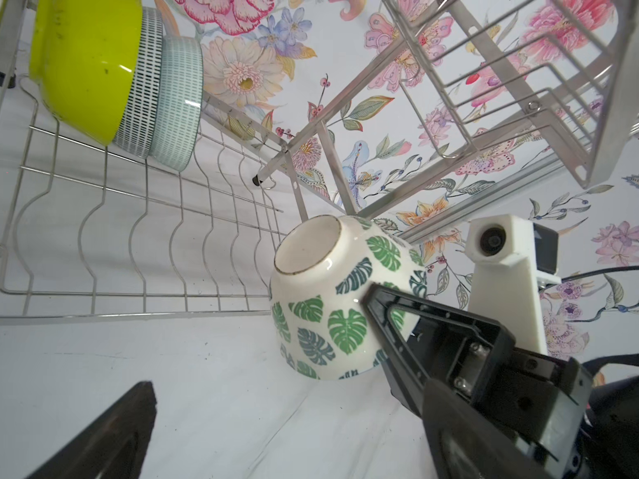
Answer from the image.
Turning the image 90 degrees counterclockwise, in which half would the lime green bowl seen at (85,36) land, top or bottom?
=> Bottom
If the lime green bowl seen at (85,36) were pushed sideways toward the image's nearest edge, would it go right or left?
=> Left
